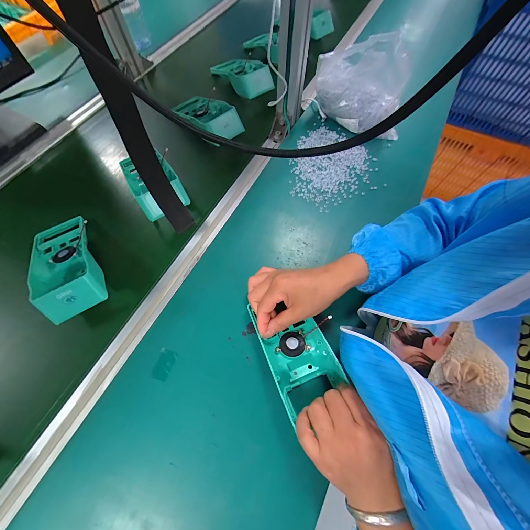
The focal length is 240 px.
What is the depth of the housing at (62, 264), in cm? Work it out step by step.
Edges: (47, 229), (75, 316)
Real size ≈ 14.2 cm
Size in the image = √((75 - 47)² + (316 - 229)²) = 91 px
Depth = focal length · real size / size in the image = 240 · 14.2 / 91 = 37.5 cm
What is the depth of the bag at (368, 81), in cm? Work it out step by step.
Edges: (361, 41), (360, 133)
Real size ≈ 18.3 cm
Size in the image = √((361 - 360)² + (133 - 41)²) = 92 px
Depth = focal length · real size / size in the image = 240 · 18.3 / 92 = 47.7 cm
